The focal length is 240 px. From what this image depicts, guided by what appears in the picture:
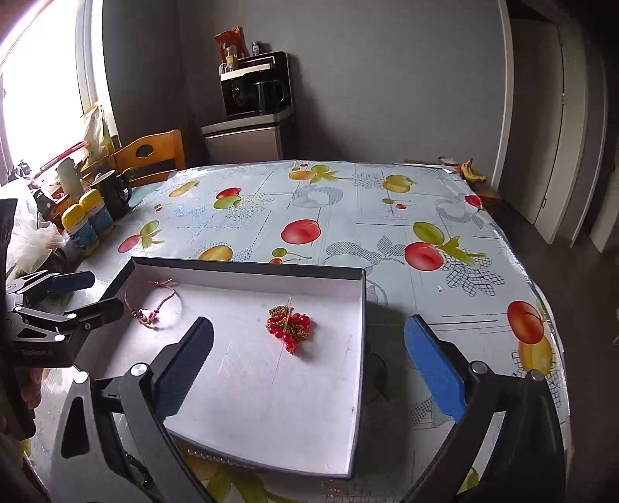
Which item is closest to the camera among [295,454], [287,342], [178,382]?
[178,382]

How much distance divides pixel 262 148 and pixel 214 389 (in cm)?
103.4

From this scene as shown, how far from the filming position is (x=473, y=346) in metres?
0.169

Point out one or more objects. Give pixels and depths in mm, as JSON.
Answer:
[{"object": "cabinet", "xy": [245, 146], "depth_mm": 1002}, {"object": "black mug", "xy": [114, 191], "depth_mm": 429}, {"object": "white floor", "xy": [270, 406], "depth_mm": 156}]

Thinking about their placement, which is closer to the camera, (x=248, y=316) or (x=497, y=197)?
(x=248, y=316)

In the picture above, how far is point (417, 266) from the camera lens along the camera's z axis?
255mm

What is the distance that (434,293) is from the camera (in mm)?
223

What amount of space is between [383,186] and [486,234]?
0.681 feet

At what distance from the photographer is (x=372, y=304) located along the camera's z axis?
225 mm

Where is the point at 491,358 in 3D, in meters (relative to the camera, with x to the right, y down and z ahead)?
(0.169, 0.096, 0.154)

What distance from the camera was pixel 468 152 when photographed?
42.69 inches

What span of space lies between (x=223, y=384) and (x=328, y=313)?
4.59 inches

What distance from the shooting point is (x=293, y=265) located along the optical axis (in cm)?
22.1

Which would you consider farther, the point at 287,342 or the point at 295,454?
the point at 287,342

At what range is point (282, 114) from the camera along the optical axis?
982mm

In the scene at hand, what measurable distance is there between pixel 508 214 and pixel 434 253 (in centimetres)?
150.0

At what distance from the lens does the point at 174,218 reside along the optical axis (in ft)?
1.333

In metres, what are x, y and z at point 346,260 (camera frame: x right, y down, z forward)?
(0.046, 0.008, 0.276)
